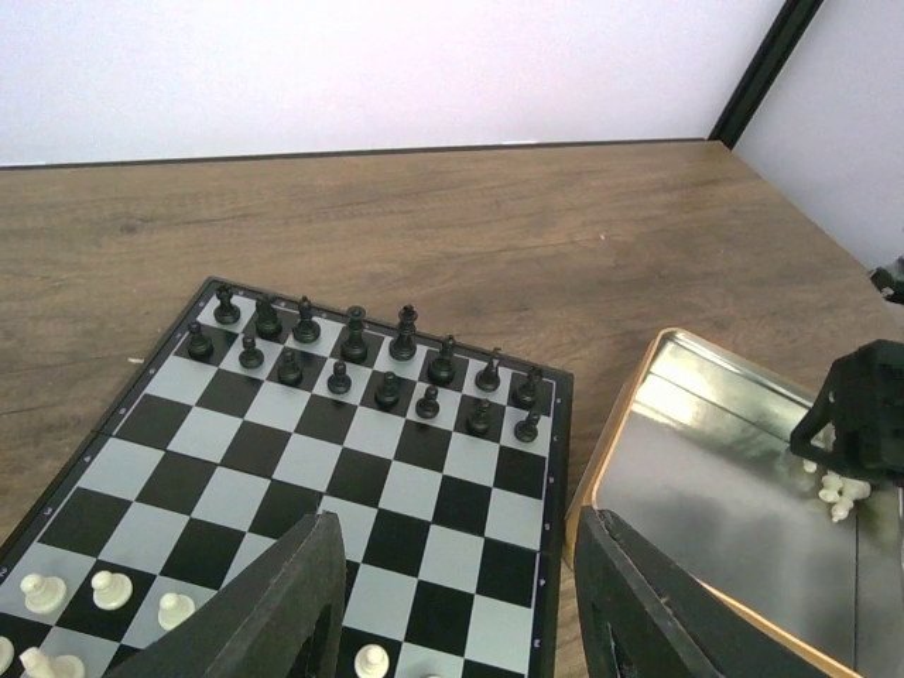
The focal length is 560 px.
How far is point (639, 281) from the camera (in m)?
0.52
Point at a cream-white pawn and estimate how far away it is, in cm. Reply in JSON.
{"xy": [45, 592], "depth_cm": 25.1}
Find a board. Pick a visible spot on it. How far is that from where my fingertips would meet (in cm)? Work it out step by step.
Where the fingertips would meet: pixel (461, 545), depth ≈ 9.5 cm
Board: pixel (208, 458), depth ≈ 31.7 cm
Forward = object depth - fingertip depth = 31.7 - 9.5 = 22.2 cm
Right of the fingertips ≈ -14.4 cm
Down from the fingertips ≈ 3.1 cm
Straight-line distance = √(forward² + right² + down²) = √(22.2² + (-14.4)² + 3.1²) = 26.6 cm
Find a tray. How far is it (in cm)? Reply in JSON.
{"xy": [695, 465], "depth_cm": 39.6}
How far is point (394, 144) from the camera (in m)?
0.63
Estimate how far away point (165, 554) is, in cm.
27.9
